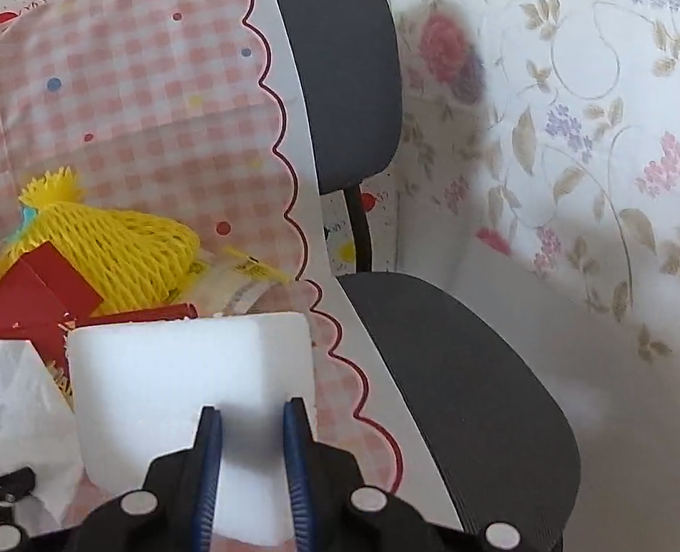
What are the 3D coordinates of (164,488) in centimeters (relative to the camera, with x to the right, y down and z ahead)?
(-3.2, 4.1, 7.2)

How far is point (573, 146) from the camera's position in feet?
1.452

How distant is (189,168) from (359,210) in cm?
18.8

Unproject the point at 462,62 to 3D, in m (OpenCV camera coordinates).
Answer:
(0.187, -0.302, 0.561)

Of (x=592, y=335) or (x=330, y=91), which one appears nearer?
(x=330, y=91)

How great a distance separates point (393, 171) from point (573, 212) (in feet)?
1.260

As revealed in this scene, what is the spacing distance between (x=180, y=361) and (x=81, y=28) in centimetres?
41.3

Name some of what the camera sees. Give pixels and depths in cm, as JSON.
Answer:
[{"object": "white foam block", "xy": [188, 381], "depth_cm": 11.9}]

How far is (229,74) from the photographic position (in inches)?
15.48

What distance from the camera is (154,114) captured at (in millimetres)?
382

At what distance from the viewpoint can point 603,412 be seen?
1.522 ft

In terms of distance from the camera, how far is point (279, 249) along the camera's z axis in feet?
1.535

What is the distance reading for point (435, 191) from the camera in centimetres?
71.2

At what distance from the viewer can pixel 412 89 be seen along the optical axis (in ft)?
2.247

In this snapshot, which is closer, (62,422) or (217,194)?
(62,422)

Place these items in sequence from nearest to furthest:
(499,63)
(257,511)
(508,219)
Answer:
(257,511), (499,63), (508,219)

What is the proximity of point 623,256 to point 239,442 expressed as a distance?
0.463 m

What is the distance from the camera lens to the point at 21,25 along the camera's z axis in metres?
0.317
